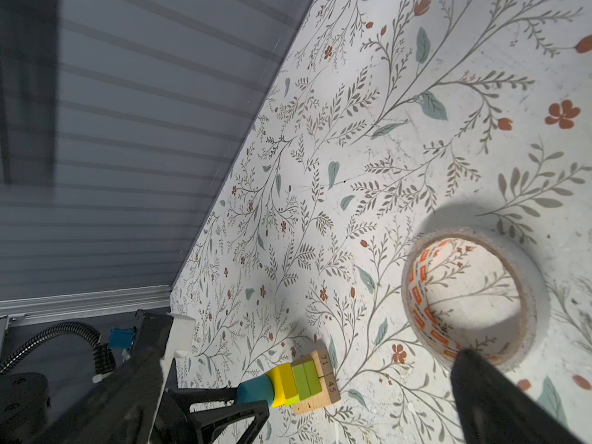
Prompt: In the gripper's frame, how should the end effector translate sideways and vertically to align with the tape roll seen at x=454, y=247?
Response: To center the tape roll seen at x=454, y=247 on the tool axis, the gripper moves 11.6 cm right and 5.2 cm down.

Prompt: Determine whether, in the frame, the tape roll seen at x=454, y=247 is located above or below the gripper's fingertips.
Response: The tape roll seen at x=454, y=247 appears above the gripper's fingertips in the frame.

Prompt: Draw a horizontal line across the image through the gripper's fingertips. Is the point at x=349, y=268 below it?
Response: No.

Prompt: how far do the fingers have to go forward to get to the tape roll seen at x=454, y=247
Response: The tape roll seen at x=454, y=247: 12.7 cm.

